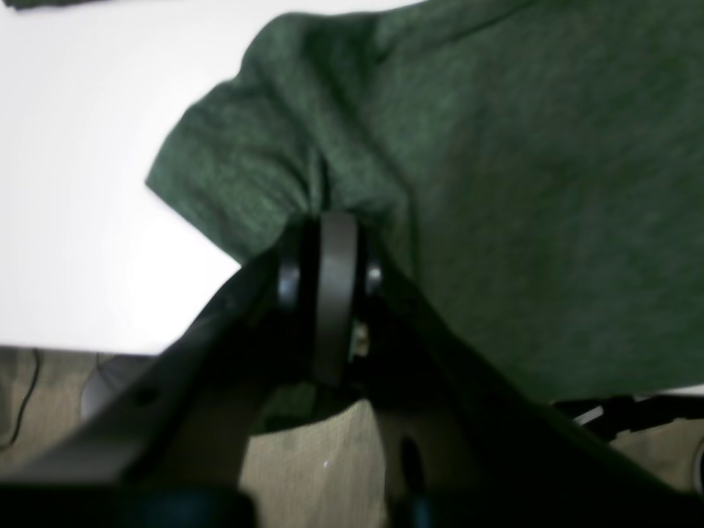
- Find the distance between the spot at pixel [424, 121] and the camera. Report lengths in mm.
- roughly 116 mm
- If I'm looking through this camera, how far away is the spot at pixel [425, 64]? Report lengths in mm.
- roughly 118 mm
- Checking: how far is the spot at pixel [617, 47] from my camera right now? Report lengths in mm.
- roughly 116 mm
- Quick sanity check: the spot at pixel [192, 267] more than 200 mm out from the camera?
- no
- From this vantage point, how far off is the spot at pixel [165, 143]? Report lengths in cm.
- roughly 11.5 cm
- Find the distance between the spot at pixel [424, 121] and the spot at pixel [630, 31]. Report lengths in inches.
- roughly 2.4 in
